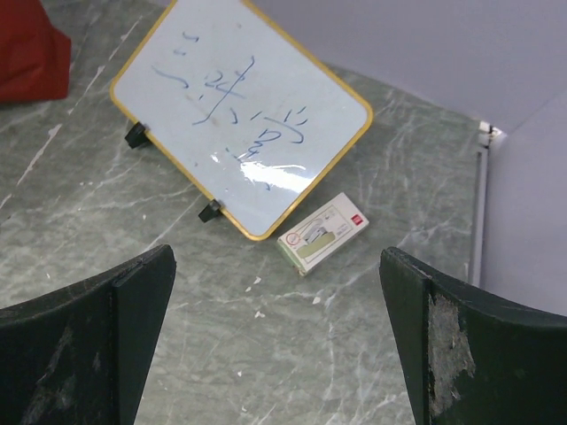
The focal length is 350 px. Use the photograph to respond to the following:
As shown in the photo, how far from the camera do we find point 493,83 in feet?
1.760

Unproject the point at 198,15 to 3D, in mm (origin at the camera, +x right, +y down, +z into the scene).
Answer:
(-116, -246, 437)

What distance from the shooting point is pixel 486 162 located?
590mm

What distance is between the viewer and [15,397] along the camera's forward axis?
0.210 feet

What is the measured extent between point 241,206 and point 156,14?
39.1cm

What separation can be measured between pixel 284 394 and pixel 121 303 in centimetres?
34.3

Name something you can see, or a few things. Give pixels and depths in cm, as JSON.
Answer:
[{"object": "small white box", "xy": [322, 232], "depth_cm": 43.1}]

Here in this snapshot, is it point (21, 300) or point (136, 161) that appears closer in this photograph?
point (21, 300)

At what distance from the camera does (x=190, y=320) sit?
0.403 metres

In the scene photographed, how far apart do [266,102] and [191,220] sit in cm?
17.6

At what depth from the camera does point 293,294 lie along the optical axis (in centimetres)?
43.4

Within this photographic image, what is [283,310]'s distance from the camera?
425mm

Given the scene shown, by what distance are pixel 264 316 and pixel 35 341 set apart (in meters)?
0.368

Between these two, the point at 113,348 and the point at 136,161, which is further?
the point at 136,161

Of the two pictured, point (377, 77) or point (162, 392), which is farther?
point (377, 77)

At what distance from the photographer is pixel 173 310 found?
0.404 m

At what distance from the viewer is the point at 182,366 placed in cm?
38.3

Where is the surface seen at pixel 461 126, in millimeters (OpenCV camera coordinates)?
(291, -143, 590)
